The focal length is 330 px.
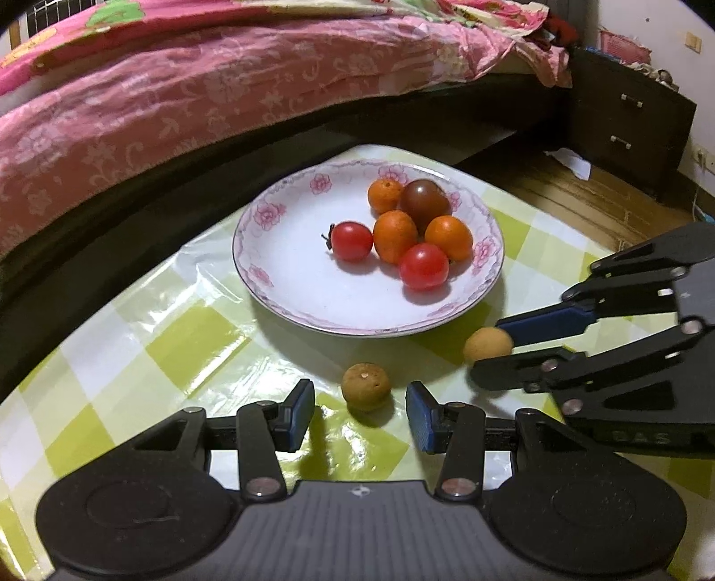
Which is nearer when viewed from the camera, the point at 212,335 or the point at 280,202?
the point at 212,335

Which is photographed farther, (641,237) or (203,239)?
(641,237)

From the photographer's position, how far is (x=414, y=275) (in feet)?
0.640

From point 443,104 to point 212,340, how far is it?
0.468 metres

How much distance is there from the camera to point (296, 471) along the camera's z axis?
0.147 meters

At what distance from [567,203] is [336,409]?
96.7 cm

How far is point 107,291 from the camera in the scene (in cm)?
21.0

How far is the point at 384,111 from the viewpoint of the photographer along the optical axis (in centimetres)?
34.9

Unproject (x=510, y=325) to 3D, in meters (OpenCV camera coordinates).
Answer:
(0.079, 0.009, 0.162)

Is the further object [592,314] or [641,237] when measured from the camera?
[641,237]

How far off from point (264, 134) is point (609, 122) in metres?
1.342

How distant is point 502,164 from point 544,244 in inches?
34.13

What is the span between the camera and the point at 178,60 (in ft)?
0.598

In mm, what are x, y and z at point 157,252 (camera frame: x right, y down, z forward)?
(-167, -46, 234)

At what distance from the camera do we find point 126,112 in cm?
16.6

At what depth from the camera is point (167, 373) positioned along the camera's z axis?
0.582 ft

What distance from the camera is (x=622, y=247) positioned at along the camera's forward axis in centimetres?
69.1

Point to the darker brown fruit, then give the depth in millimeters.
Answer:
(365, 386), 158 millimeters

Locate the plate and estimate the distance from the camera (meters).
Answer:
[286,286], 0.209 meters
